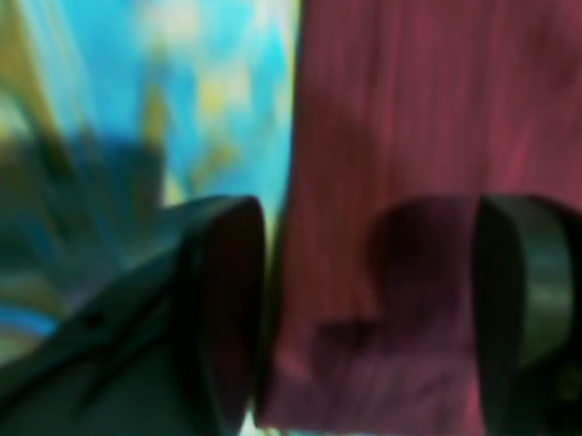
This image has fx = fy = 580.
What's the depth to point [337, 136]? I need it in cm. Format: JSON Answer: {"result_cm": 13.4}
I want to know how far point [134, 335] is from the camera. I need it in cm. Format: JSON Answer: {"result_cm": 8.2}
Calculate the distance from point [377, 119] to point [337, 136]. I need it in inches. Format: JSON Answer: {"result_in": 0.4}
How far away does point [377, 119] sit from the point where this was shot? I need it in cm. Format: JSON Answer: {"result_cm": 13.5}
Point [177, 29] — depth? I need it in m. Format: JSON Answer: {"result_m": 0.132}
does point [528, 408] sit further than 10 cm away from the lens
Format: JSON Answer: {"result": false}
